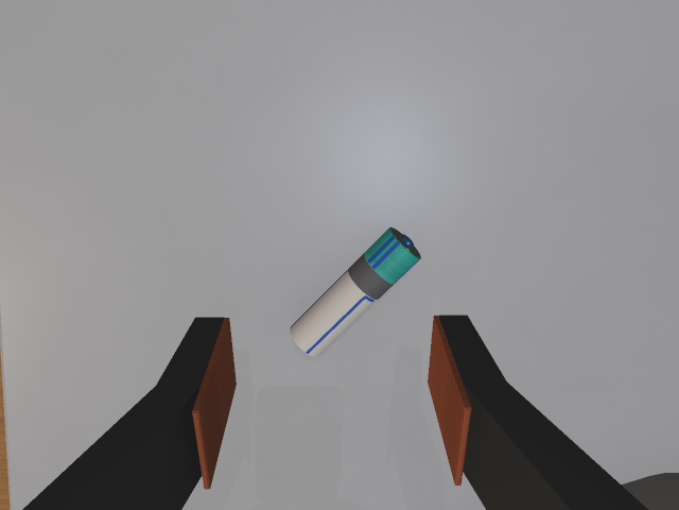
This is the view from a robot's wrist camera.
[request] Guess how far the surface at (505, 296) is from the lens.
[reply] about 7.3 in
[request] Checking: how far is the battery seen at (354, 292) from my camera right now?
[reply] about 6.6 in
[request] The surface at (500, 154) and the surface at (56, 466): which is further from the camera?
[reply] the surface at (56, 466)
